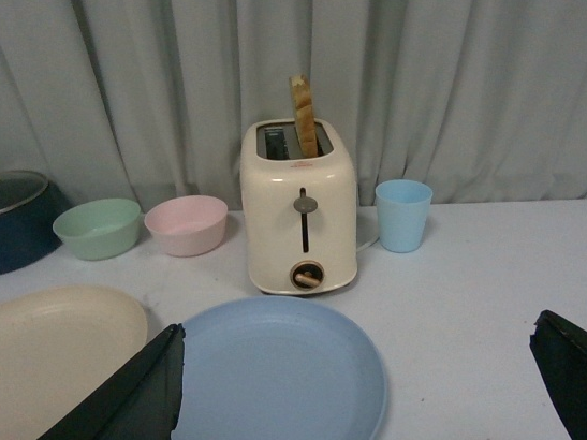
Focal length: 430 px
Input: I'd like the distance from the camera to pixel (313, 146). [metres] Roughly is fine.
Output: 0.50
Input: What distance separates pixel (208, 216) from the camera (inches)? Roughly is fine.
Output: 26
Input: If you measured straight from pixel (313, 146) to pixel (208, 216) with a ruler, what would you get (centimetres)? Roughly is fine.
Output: 24
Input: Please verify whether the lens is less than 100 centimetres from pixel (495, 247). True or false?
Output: True.
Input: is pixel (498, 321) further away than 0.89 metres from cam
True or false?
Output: False.
